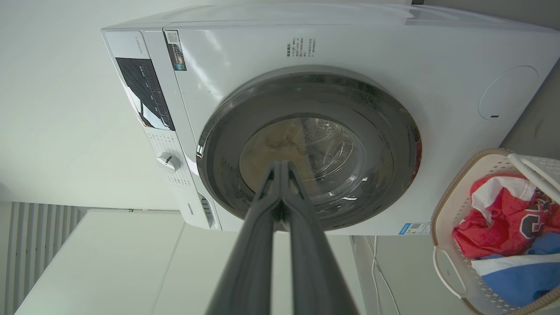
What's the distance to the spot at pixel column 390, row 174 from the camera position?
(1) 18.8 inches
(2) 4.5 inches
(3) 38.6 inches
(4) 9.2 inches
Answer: 1
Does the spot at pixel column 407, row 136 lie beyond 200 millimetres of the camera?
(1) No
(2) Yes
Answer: 2
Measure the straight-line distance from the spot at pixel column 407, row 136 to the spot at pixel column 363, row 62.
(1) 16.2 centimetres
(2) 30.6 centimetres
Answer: 1
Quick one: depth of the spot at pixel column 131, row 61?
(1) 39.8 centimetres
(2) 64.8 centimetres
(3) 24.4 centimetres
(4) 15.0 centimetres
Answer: 1
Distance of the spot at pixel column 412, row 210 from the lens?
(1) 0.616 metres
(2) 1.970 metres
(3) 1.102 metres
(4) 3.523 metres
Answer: 1
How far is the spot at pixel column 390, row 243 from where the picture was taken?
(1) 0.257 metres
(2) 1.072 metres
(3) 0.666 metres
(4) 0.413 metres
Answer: 2
